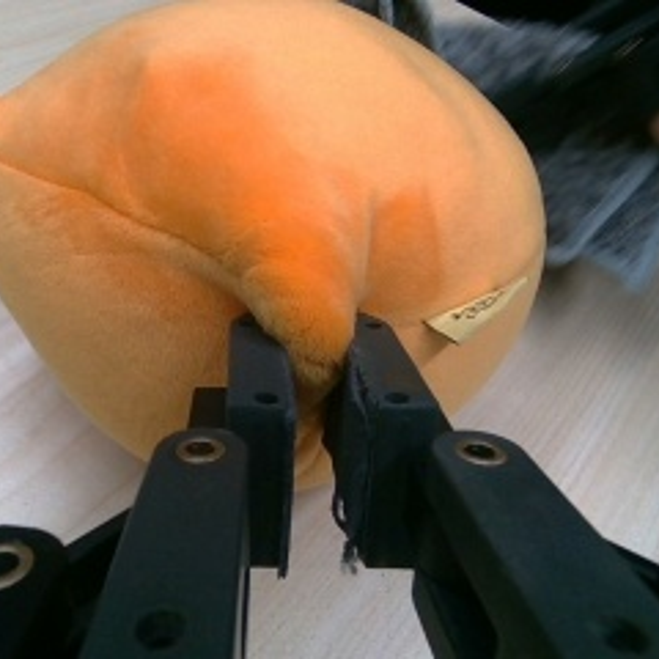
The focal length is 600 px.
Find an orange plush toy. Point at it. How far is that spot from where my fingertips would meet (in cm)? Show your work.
Where the fingertips would meet: pixel (309, 363), depth ≈ 11.2 cm
Orange plush toy: pixel (248, 160), depth ≈ 9.3 cm
Ahead = object depth − fingertip depth = 9.3 − 11.2 = -1.9 cm
Right of the fingertips ≈ -1.1 cm
Down from the fingertips ≈ -3.3 cm
Total distance = √(ahead² + right² + down²) = √((-1.9)² + (-1.1)² + (-3.3)²) = 4.0 cm
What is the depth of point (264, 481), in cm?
7.8
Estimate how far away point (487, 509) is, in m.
0.06
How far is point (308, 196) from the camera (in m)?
0.09
